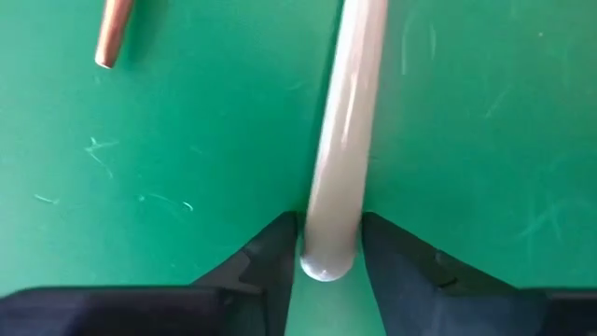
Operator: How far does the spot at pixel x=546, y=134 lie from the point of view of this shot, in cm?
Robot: Around 10.8 cm.
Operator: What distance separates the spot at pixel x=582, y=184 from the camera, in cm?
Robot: Estimated at 11.4 cm.
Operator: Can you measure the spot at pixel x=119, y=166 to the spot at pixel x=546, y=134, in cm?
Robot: I get 14.9 cm.
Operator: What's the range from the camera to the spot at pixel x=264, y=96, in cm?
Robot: Roughly 9.7 cm.
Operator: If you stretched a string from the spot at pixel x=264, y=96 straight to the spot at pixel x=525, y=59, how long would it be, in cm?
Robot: Somewhere around 9.0 cm.
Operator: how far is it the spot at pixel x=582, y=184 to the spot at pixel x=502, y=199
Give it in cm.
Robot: Close to 3.2 cm.
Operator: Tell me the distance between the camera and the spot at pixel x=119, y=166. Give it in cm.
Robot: Roughly 9.8 cm from the viewpoint.
